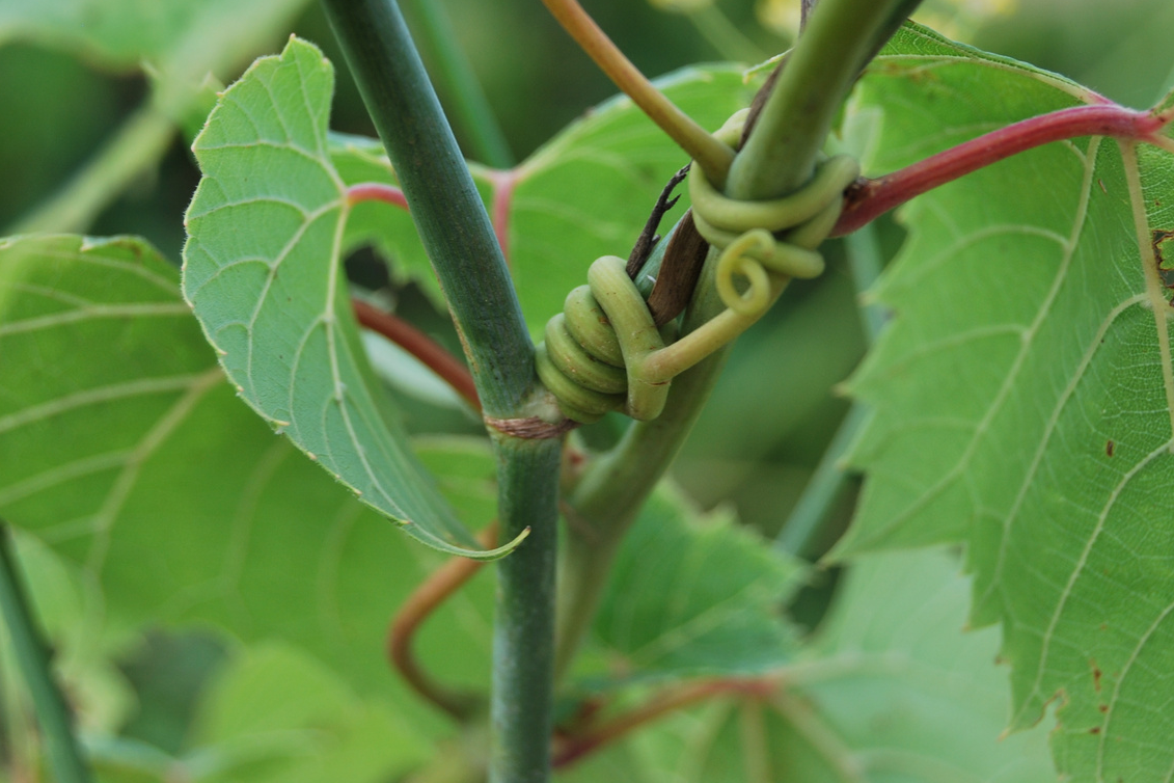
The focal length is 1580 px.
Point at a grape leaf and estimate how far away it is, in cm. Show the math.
Location: (299, 290)
Edge pixels: (228, 88), (434, 545)
Size in pixels = sqrt((434 - 228)^2 + (545 - 88)^2) = 501 px
Real size ≈ 4.8 cm
Depth = focal length * real size / size in pixels = 1580 * 4.8 / 501 = 15.1 cm
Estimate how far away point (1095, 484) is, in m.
0.175
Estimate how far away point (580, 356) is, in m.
0.143
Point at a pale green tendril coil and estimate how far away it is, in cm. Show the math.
Location: (744, 278)
Edge pixels: (556, 395), (854, 164)
Size in pixels = sqrt((854 - 556)^2 + (395 - 164)^2) = 377 px
Real size ≈ 3.2 cm
Depth = focal length * real size / size in pixels = 1580 * 3.2 / 377 = 13.4 cm
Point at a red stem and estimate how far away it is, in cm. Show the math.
Location: (990, 153)
Edge pixels: (840, 216), (1165, 115)
Size in pixels = sqrt((1165 - 840)^2 + (216 - 115)^2) = 340 px
Real size ≈ 3.1 cm
Depth = focal length * real size / size in pixels = 1580 * 3.1 / 340 = 14.4 cm
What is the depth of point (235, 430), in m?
0.206
